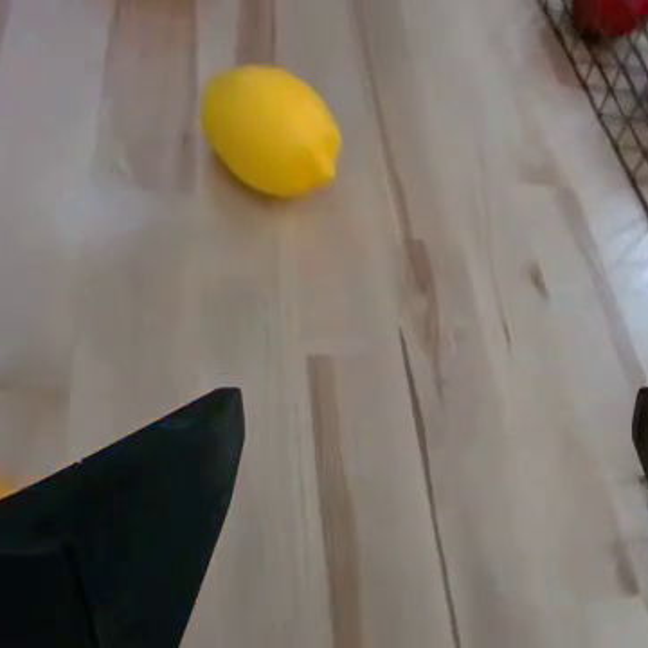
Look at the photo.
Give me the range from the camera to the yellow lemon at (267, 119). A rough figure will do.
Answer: 25 centimeters
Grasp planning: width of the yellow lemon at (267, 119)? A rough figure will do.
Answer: 5 centimeters
